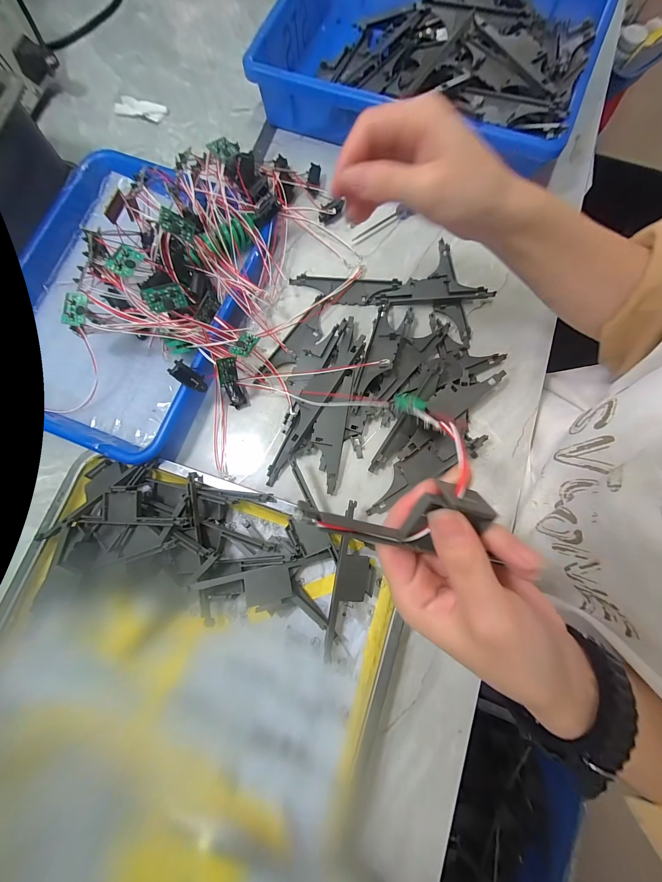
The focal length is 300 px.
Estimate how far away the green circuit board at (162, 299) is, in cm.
24.3
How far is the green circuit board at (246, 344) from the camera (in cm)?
27.8
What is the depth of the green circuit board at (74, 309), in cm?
27.1
